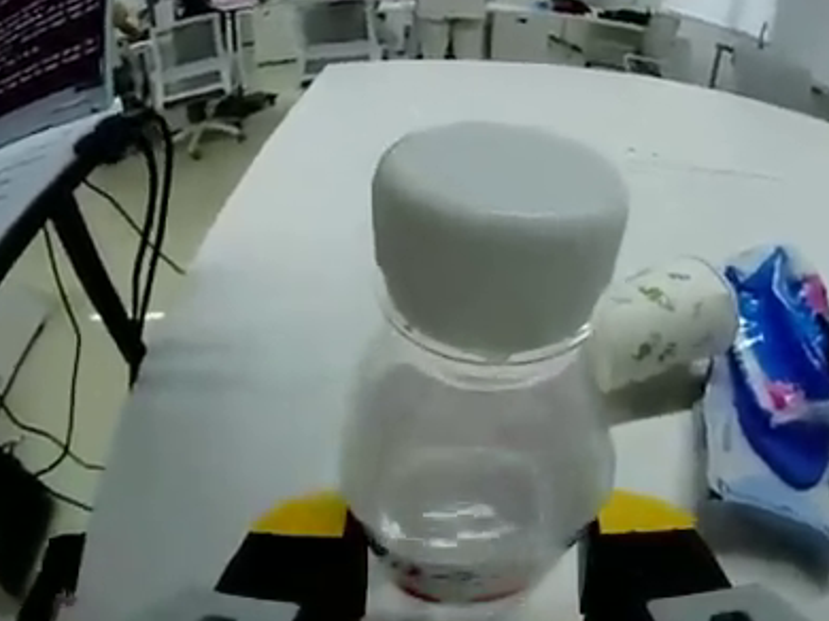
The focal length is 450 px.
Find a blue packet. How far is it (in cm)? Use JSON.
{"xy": [787, 407], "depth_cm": 20.9}
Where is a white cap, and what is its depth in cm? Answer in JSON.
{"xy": [502, 230], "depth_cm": 4.6}
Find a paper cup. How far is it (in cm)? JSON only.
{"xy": [666, 317], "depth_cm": 21.5}
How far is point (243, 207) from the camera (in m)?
0.392
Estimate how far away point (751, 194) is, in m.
0.486
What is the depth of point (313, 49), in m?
2.037
